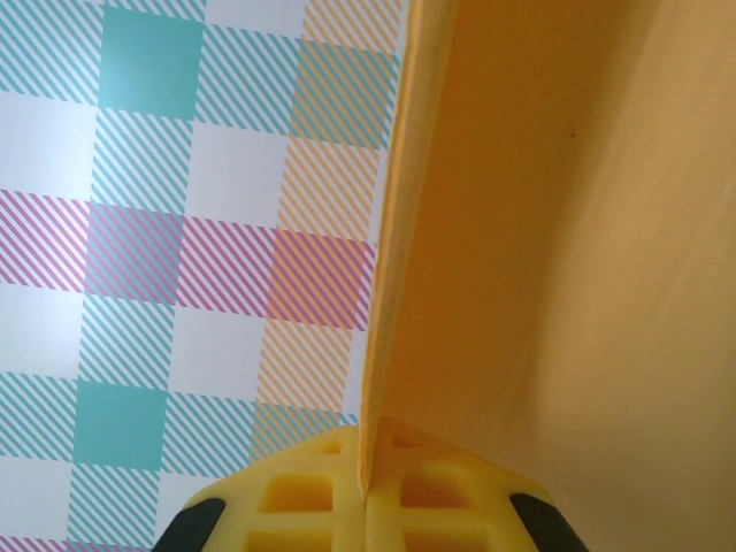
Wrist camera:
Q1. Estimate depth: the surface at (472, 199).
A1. ~11.0 cm

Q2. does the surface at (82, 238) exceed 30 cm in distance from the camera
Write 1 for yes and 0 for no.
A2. 1

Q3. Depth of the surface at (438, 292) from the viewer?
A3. ~11.5 cm

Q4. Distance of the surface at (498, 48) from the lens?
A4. ~10.4 cm

